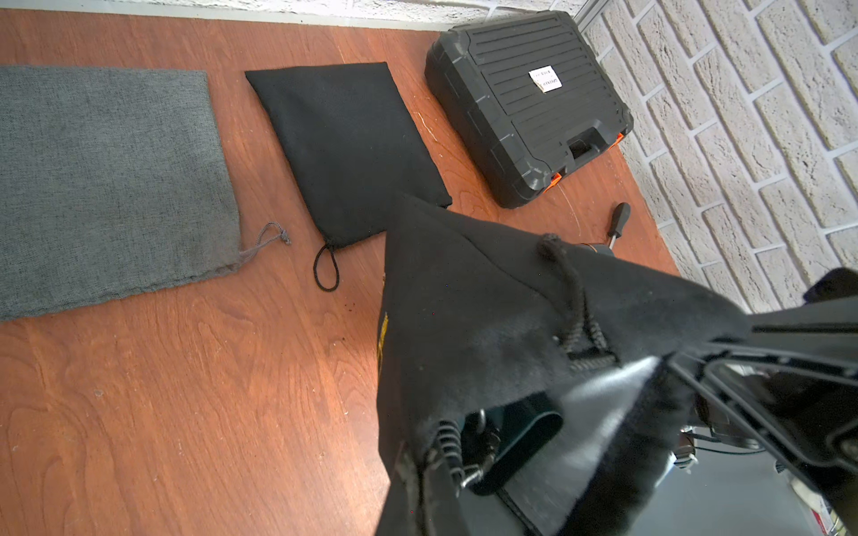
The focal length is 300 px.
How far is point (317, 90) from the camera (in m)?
0.410
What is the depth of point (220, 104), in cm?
37.0
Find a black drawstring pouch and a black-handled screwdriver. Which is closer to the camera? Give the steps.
Black drawstring pouch: pixel (359, 157), depth ≈ 41.0 cm
Black-handled screwdriver: pixel (624, 209), depth ≈ 60.7 cm
Compare the depths: 41.0 < 60.7
Answer: black drawstring pouch
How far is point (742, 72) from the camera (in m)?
0.538
